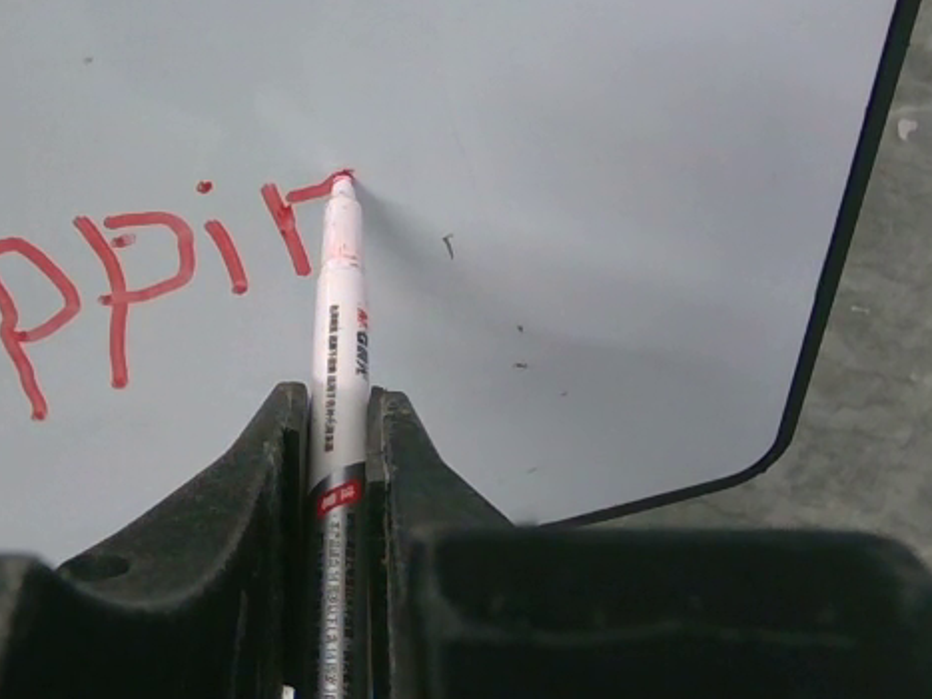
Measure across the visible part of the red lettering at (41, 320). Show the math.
True size ≈ 2.0 cm
Endpoints: (1, 336), (81, 306)
Apparent size = √((81 - 1)² + (336 - 306)²) = 85 px
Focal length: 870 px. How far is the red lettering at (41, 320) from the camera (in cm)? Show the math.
Depth = focal length × true size / apparent size = 870 × 2.0 / 85 = 20.5 cm
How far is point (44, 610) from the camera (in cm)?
4.3
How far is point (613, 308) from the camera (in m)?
0.227
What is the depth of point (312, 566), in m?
0.116
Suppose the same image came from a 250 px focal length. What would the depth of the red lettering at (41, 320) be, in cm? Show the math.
Depth = focal length × true size / apparent size = 250 × 2.0 / 85 = 5.9 cm
